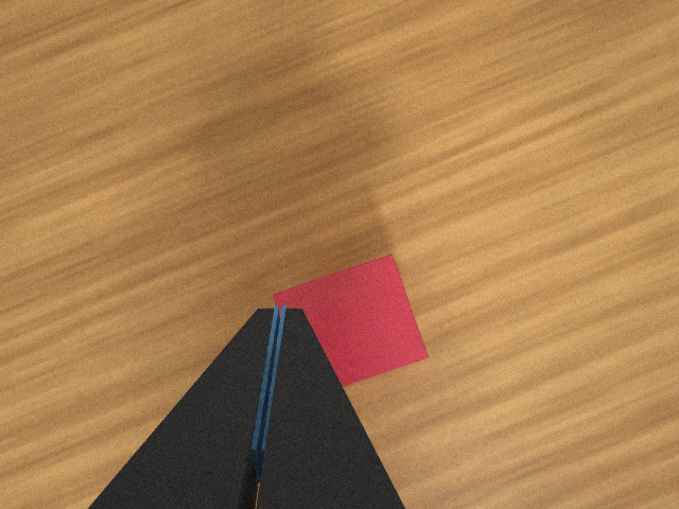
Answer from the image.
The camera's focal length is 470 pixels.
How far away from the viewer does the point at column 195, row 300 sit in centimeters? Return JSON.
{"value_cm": 21.8}

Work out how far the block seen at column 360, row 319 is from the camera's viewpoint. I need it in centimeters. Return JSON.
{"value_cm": 15.7}

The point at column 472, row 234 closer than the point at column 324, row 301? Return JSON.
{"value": false}

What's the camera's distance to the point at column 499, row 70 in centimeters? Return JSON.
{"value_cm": 22.4}

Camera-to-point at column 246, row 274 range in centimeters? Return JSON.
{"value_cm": 21.8}

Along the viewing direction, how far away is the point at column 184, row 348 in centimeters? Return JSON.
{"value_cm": 21.6}

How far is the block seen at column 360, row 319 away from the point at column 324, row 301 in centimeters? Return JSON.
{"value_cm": 1.3}

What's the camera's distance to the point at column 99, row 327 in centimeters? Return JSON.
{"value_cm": 21.8}

